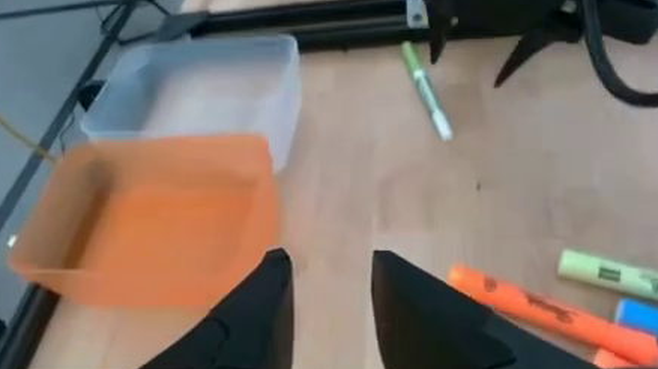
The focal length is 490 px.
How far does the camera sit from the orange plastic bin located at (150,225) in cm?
41.2 cm

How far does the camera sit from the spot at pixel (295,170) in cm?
43.3 cm

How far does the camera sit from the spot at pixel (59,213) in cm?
37.8 cm

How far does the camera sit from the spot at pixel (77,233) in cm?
39.5 cm

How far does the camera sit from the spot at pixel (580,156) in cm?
39.8 cm

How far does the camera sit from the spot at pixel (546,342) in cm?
6.8 cm

